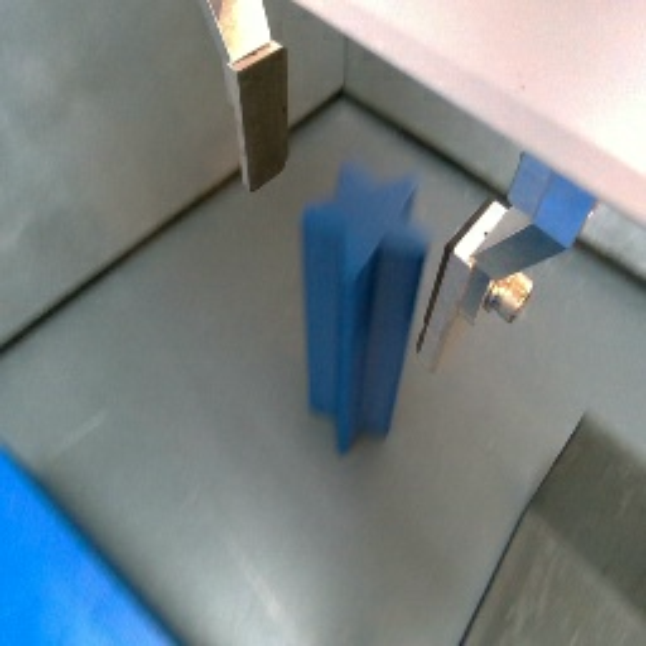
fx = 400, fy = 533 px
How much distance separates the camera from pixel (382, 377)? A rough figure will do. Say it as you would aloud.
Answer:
seventeen centimetres
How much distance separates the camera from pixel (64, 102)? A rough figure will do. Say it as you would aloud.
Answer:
twenty-four centimetres
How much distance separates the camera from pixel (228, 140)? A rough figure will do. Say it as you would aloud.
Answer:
twenty-nine centimetres
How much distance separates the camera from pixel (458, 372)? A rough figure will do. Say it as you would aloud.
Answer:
twenty-two centimetres
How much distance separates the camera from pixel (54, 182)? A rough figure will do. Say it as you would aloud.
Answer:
twenty-four centimetres
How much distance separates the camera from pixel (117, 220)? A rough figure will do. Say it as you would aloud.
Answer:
twenty-six centimetres
